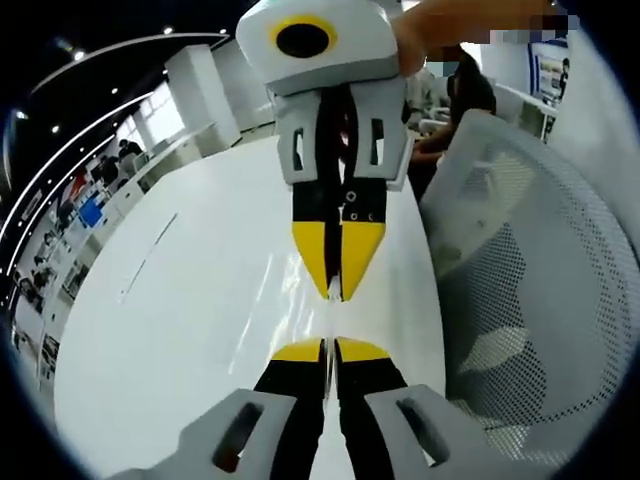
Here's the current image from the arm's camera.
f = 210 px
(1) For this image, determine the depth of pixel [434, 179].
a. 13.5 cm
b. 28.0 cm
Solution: b. 28.0 cm
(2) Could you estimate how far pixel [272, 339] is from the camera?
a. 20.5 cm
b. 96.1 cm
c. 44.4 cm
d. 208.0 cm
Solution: a. 20.5 cm
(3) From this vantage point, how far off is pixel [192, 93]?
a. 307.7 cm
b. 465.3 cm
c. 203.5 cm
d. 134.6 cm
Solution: a. 307.7 cm
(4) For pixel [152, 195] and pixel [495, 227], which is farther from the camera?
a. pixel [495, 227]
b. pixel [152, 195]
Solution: b. pixel [152, 195]
